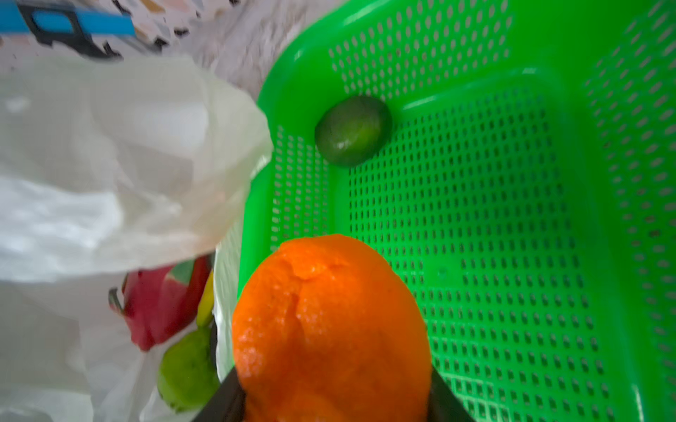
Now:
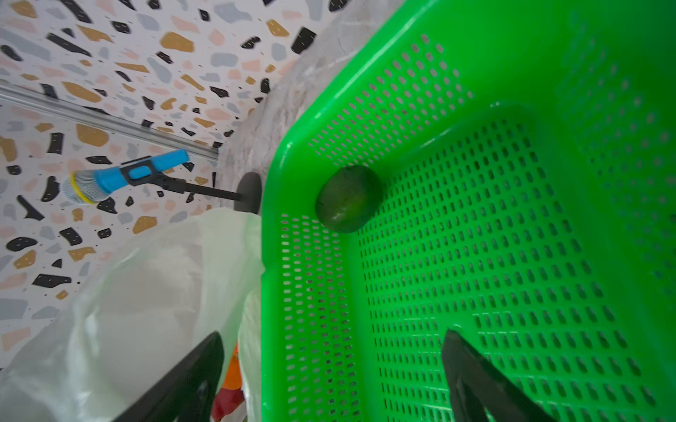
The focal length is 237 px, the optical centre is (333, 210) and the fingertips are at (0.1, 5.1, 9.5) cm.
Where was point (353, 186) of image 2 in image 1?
[369, 114]
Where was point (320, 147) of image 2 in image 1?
[338, 61]
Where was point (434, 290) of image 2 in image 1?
[426, 234]
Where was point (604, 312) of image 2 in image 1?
[577, 280]
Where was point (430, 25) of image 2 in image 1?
out of view
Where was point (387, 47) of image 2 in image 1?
out of view
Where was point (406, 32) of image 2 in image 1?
out of view
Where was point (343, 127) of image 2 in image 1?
[366, 47]
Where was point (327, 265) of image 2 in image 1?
[315, 196]
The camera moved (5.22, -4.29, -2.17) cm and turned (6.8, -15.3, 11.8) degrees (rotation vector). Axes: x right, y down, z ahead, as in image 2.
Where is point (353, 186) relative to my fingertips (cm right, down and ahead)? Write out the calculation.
In image 1: (369, 114)
Lens distortion: small
Without the rotation = (369, 114) rotated by (-6.8, 15.3, -11.8) degrees = (416, 128)
Disparity in x = 416 - 353 = 63 px
Pixels from centre = 416 - 333 = 83 px
Depth = (focal length * move right - pixels from centre * move ahead) / disparity = (237 * 5.22 - 83 * (-2.17)) / 63 = (1237.14 - (-180.11)) / 63 = 1417.25 / 63 = 22.5 cm
Right of the camera ~ 1.9 cm
Down from the camera ~ -2.1 cm
From the fingertips = (right, down, depth) - fingertips = (1.9, -2.1, 22.5) - (0.1, 5.1, 9.5) = (1.8, -7.2, 13.0) cm
Between the fingers? no
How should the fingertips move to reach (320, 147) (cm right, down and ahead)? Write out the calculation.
In image 1: (338, 61)
Lens distortion: small
Without the rotation = (338, 61) rotated by (-6.8, 15.3, -11.8) degrees = (373, 90)
Disparity in y = 90 - 147 = -57 px
Pixels from centre = 90 - 210 = -120 px
Depth = (focal length * move down - pixels from centre * move ahead) / disparity = (237 * (-4.29) - (-120) * (-2.17)) / (-57) = (-1016.73 - 260.4) / (-57) = -1277.13 / (-57) = 22.4 cm
Right of the camera ~ -1.2 cm
Down from the camera ~ -5.6 cm
From the fingertips = (right, down, depth) - fingertips = (-1.2, -5.6, 22.4) - (0.1, 5.1, 9.5) = (-1.3, -10.7, 12.9) cm
Between the fingers? no
